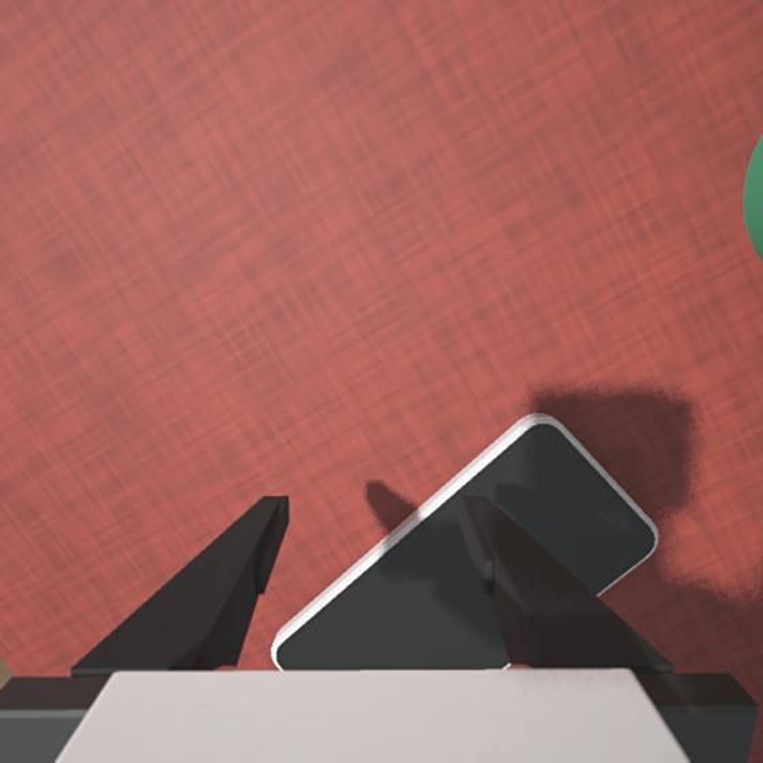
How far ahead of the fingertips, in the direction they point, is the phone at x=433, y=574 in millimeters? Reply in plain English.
About 47 mm, forward only.
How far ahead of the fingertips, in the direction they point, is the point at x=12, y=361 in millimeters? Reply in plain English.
About 64 mm, forward only.
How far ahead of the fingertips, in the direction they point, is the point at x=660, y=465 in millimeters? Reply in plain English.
About 53 mm, forward only.
